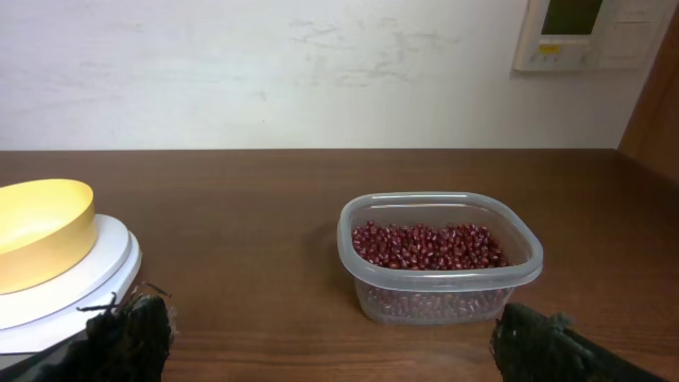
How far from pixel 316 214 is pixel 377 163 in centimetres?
17.8

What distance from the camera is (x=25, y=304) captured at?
263 millimetres

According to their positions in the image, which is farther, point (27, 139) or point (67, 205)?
point (27, 139)

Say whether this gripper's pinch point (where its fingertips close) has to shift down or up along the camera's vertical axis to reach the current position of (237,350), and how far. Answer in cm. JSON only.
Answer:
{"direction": "down", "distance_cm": 9.3}

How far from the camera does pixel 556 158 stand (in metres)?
0.606

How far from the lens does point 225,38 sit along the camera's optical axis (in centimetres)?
52.5

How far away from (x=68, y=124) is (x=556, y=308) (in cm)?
74.8

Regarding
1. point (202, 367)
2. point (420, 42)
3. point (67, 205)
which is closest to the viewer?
point (202, 367)

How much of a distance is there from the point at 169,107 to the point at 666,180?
80.9 centimetres

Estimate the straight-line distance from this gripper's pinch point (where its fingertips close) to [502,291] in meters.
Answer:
0.216

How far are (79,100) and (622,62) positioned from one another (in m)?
0.894

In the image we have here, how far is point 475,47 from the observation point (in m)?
0.543

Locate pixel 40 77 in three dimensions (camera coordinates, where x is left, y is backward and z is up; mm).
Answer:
(471, -543, 179)

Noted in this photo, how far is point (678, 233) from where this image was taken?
415mm

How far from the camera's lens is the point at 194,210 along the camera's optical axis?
0.445 metres

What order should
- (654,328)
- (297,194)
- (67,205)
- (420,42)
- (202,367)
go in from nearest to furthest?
1. (202,367)
2. (654,328)
3. (67,205)
4. (297,194)
5. (420,42)

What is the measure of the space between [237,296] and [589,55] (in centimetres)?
63.3

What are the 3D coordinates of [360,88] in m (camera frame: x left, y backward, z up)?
(-0.039, -0.572, 0.169)

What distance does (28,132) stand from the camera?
58.9 cm

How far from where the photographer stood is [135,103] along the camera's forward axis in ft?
1.870

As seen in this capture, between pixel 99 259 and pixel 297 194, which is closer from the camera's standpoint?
pixel 99 259

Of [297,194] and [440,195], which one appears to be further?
[297,194]

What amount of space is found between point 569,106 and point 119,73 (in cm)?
76.0

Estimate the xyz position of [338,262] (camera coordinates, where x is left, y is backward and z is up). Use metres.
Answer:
(-0.002, -0.363, -0.076)

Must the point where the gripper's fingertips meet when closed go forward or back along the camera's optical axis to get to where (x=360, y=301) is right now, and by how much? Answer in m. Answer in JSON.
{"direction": "forward", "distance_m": 0.204}

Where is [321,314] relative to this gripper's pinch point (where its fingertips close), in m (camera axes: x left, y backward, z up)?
(0.013, -0.210, -0.075)

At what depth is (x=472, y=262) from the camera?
30.6cm
